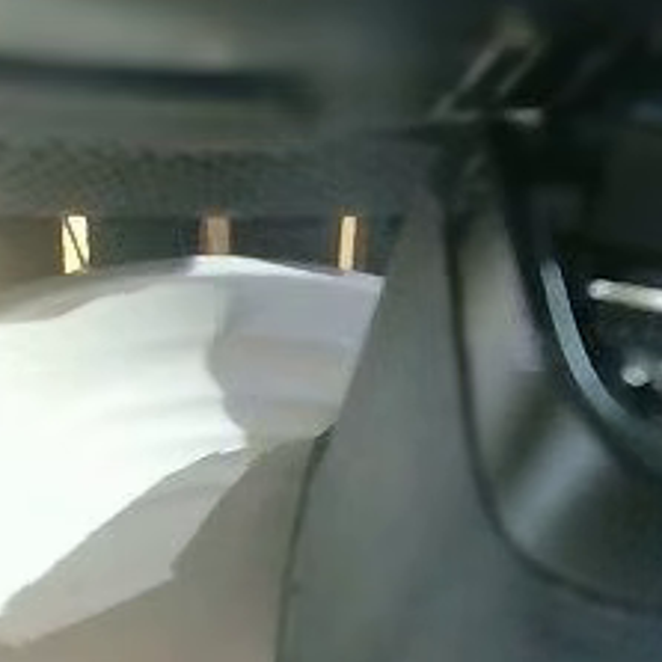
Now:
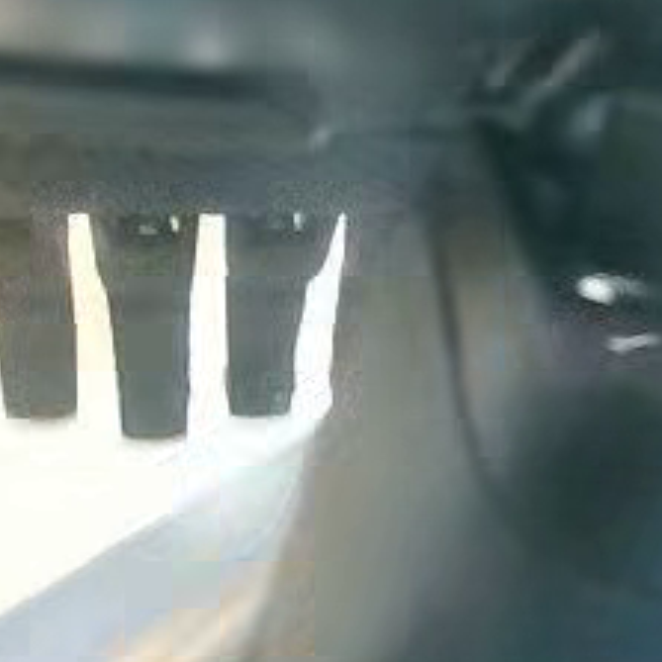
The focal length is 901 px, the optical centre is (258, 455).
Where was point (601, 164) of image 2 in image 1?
on the gripper
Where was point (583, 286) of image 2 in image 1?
moved
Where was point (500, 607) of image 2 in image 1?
on the gripper
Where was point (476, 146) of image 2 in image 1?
on the gripper
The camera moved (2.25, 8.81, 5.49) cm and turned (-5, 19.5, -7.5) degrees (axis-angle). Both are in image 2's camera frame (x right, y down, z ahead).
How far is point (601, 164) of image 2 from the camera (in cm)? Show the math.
In image 1: it moves with the camera, so can't triangulate
Depth ≈ 5.7 cm
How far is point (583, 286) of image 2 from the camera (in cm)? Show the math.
In image 1: it moved, so can't triangulate
Depth ≈ 5.8 cm
